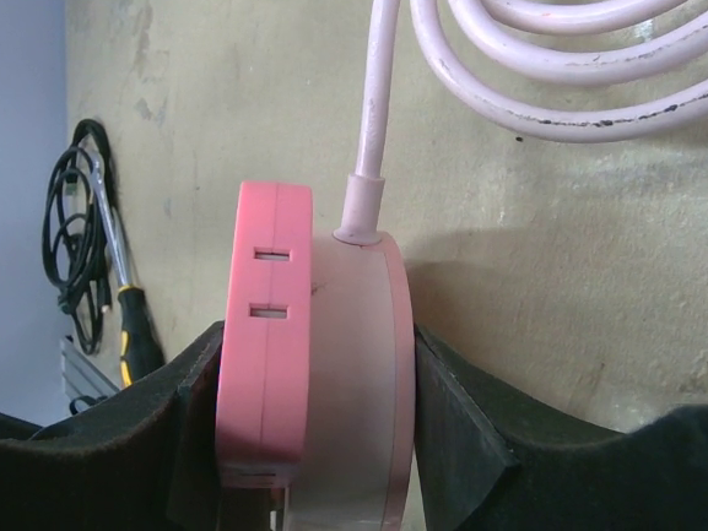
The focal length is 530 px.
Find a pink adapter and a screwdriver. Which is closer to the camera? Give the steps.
Pink adapter: at (264, 359), depth ≈ 9.7 cm
Screwdriver: at (141, 352), depth ≈ 40.6 cm
Comparison: 9.7 < 40.6
Closer to the camera: pink adapter
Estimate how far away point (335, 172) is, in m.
0.237
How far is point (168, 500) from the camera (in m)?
0.087
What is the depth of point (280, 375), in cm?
9.6
